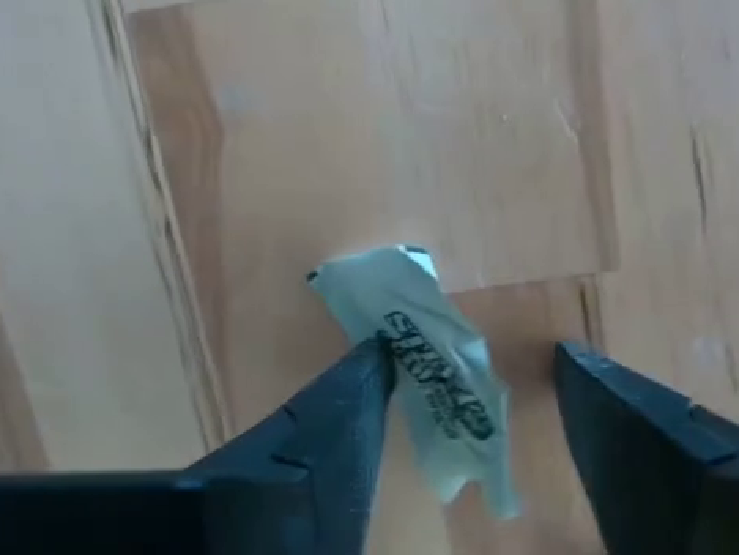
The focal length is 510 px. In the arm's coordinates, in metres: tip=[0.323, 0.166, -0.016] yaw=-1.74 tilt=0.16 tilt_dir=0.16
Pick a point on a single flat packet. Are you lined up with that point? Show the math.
Single flat packet: at (429, 388)
Where the gripper would land: (479, 358)
Gap right in the image ~ -0.010 m
Gap up in the image ~ -0.002 m
Image right, in the arm's axes = (cos(yaw), sin(yaw)) = (cos(-1.74), sin(-1.74)) = (-0.168, -0.986)
Image up, in the arm's axes = (-sin(yaw), cos(yaw)) = (0.986, -0.168)
Move = gap right * image right + gap up * image up = -0.010 * (-0.168, -0.986) + (-0.002) * (0.986, -0.168) = (0.000, 0.010) m
New position = tip + move = (0.323, 0.166) + (0.000, 0.010) = (0.323, 0.176) m
Distance to move = sqrt(0.000**2 + 0.010**2) = 0.010 m
Lined up (within 0.02 m)? 0.010 < 0.02, so yes
